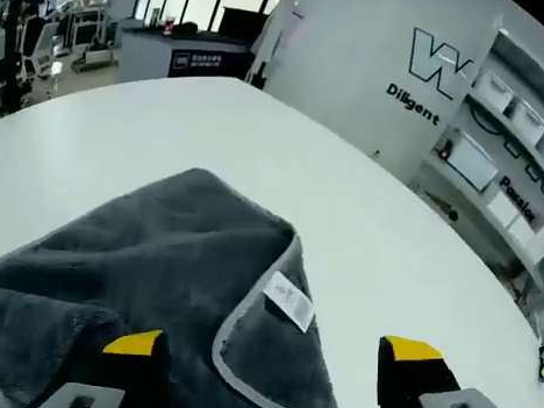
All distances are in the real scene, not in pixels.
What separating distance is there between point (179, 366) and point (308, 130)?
1.882 ft

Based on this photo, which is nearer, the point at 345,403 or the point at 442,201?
the point at 345,403

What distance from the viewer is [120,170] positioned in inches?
10.98

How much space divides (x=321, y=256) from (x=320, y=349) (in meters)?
0.121

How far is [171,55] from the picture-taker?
1.562 m

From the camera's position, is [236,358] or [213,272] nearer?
[236,358]

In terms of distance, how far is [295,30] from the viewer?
1931 millimetres

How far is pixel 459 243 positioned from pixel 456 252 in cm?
6.7

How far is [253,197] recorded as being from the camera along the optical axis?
0.325 metres

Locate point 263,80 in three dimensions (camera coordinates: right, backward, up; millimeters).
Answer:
(-83, -2314, 1273)

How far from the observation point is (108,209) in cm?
21.9

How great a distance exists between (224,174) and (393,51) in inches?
86.16

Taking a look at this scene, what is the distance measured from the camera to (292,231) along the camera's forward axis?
0.267 m

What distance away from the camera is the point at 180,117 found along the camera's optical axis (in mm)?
439

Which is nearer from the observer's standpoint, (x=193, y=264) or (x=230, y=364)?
(x=230, y=364)

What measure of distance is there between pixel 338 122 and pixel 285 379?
92.85 inches

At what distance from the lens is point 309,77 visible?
2.146 m

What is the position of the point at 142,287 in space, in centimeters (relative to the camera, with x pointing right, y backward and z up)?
(-10.3, -16.7, -6.4)

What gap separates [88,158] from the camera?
27.4cm

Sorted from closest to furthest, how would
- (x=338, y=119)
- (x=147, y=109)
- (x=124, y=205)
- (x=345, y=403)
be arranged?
(x=345, y=403), (x=124, y=205), (x=147, y=109), (x=338, y=119)

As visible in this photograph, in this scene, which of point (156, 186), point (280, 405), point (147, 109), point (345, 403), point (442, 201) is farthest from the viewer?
point (442, 201)

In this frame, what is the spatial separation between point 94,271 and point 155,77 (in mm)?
2153

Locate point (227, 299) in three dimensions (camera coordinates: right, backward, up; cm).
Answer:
(-3.6, -18.8, -7.7)
